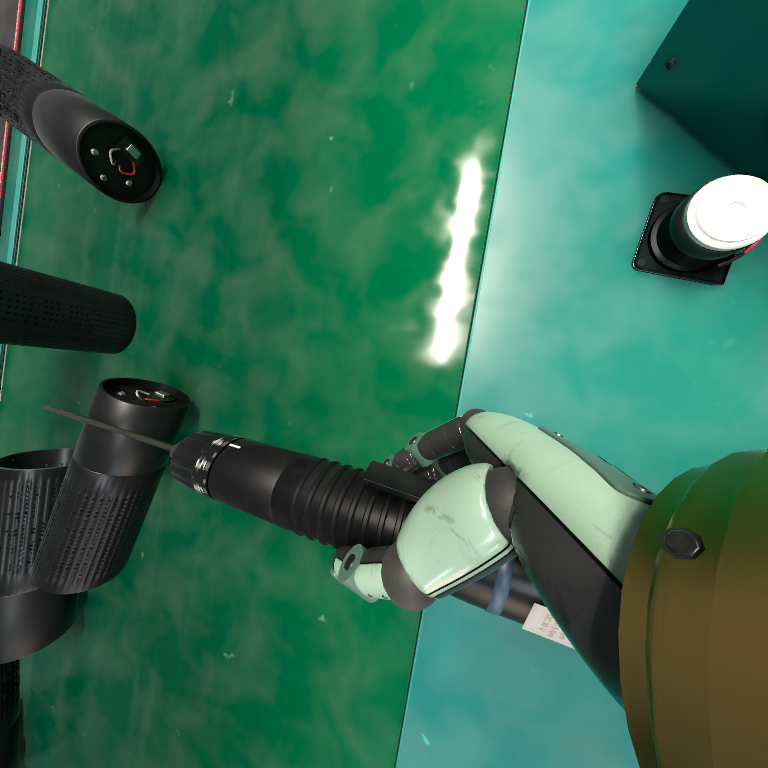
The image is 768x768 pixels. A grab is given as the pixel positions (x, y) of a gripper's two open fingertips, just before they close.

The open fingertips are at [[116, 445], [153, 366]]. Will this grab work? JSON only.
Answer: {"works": true}

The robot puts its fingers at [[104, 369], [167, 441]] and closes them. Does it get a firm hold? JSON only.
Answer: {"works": false, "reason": "slips"}

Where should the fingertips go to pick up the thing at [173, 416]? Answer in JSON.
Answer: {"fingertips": [[126, 443], [161, 377]]}

